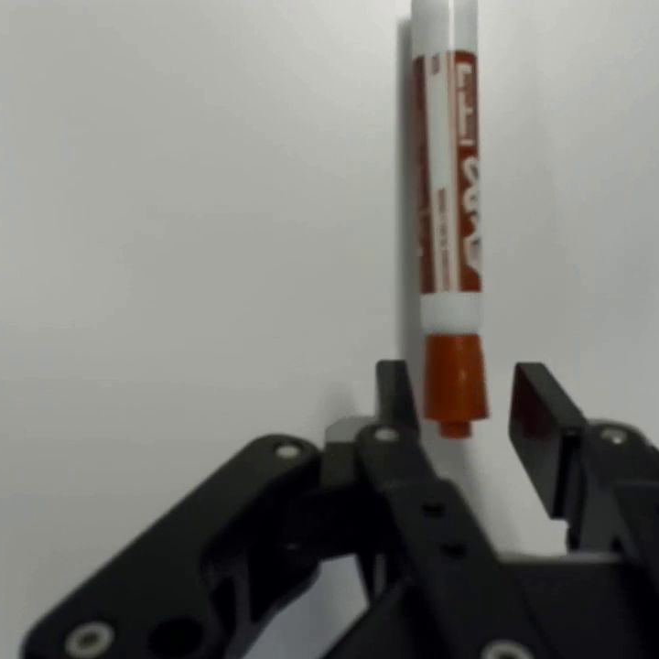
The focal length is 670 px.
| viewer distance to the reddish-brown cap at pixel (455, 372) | 0.18 meters |
